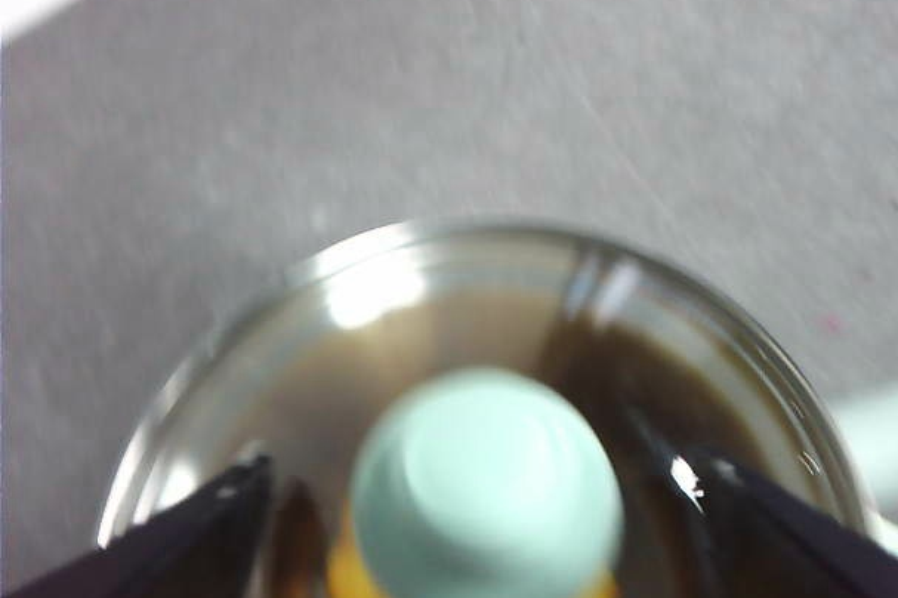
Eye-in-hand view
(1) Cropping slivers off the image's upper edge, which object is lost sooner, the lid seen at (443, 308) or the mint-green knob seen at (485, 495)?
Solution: the lid
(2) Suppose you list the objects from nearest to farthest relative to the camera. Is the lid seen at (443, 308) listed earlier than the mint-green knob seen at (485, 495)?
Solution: no
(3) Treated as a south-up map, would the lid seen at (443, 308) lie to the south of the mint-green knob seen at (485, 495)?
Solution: yes
